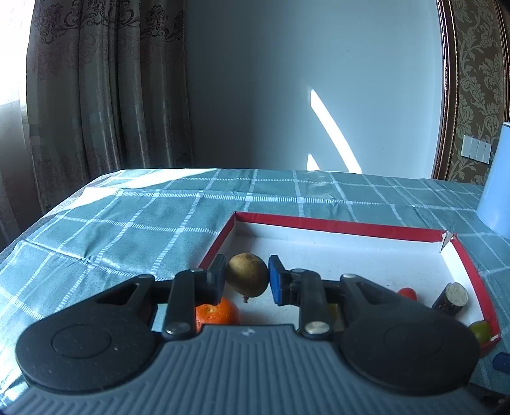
Operator: What's the grasp width for the brownish round fruit at [247, 274]?
Robot: 2.7 cm
